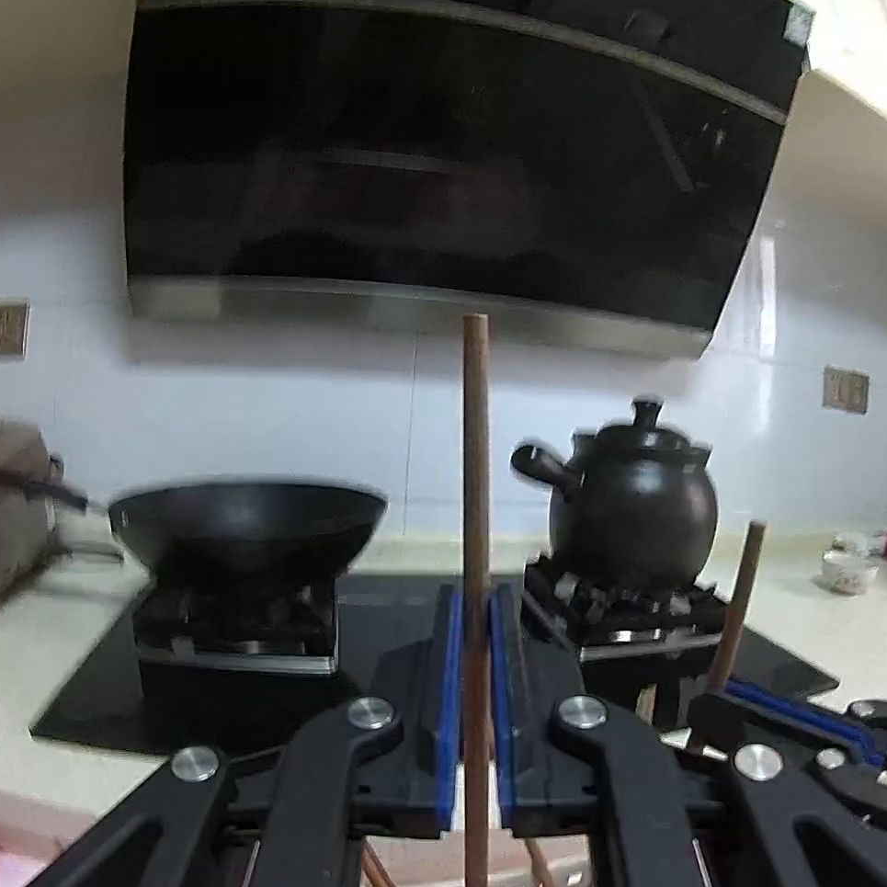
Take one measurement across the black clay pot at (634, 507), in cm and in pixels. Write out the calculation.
Physical size ≈ 19.9 cm
Edges: (600, 431), (662, 590)
Size in the image = √((662 − 600)² + (590 − 431)²) = 171 px
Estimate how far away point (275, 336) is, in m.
0.820
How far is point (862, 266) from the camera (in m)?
1.079
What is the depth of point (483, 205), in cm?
68.8
